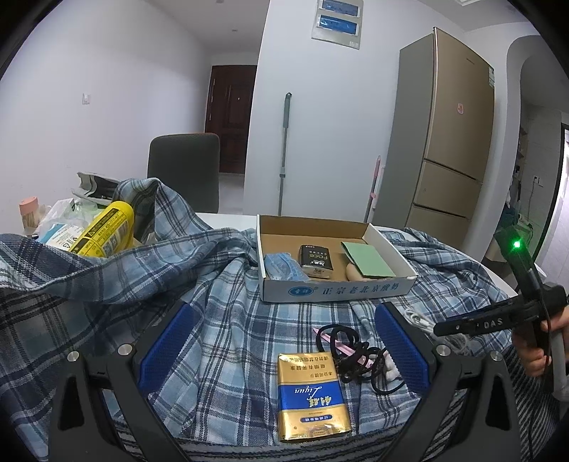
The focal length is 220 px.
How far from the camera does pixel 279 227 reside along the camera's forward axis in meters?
0.419

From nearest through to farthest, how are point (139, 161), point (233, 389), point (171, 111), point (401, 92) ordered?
point (233, 389) < point (401, 92) < point (139, 161) < point (171, 111)

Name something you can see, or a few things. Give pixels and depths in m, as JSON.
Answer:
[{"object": "chair", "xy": [185, 167], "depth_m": 0.902}, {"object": "blue packet", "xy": [283, 267], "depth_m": 0.295}, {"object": "yellow can", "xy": [103, 227], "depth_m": 0.170}, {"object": "green notebook", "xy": [368, 259], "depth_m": 0.344}, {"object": "open cardboard box", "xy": [334, 290], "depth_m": 0.271}, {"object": "black pack", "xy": [315, 261], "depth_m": 0.327}]

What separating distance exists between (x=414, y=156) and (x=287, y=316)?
115.8cm

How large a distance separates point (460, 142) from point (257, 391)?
1331 mm

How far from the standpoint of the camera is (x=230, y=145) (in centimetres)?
370.2

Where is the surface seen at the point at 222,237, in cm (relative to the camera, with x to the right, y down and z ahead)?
(-9.2, -0.4, 31.7)

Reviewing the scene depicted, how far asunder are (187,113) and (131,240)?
337.2cm

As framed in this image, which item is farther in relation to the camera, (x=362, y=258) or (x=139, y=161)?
(x=139, y=161)

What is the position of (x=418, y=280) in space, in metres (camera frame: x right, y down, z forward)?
(0.246, 0.074, 0.341)

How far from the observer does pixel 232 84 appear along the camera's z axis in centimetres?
316.2

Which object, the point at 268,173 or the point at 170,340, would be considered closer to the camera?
the point at 170,340

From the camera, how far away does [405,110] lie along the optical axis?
1020 millimetres

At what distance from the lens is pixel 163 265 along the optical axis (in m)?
0.208

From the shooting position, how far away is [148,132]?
6.159 ft

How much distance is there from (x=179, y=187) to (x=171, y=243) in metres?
0.826

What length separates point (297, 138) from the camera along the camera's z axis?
4.279 feet

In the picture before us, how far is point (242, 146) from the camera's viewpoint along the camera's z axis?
3708 mm
